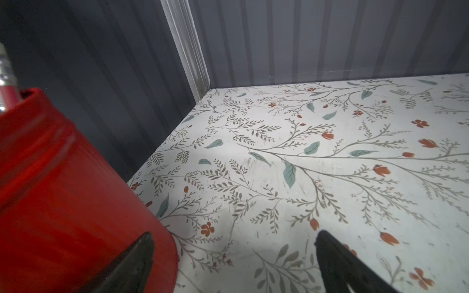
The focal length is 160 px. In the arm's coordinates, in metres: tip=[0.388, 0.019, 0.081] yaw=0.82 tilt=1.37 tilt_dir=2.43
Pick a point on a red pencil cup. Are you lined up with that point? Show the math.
Red pencil cup: at (63, 190)
Going straight down, the gripper lands at: (249, 281)
Offset right in the picture ≈ -0.070 m
Offset up in the picture ≈ 0.006 m
Picture right, in the arm's axes = (cos(yaw), sin(yaw)) = (cos(0.82), sin(0.82)) = (0.682, 0.731)
Picture up, in the arm's axes = (-sin(yaw), cos(yaw)) = (-0.731, 0.682)
Move = offset right · picture right + offset up · picture up = -0.070 · (0.682, 0.731) + 0.006 · (-0.731, 0.682) = (-0.052, -0.047) m
New position = tip + move = (0.388, 0.019) + (-0.052, -0.047) = (0.336, -0.028) m
Length of the move = √((-0.052)² + (-0.047)²) = 0.070 m
Lined up (within 0.02 m)? 0.070 ≥ 0.02, so no
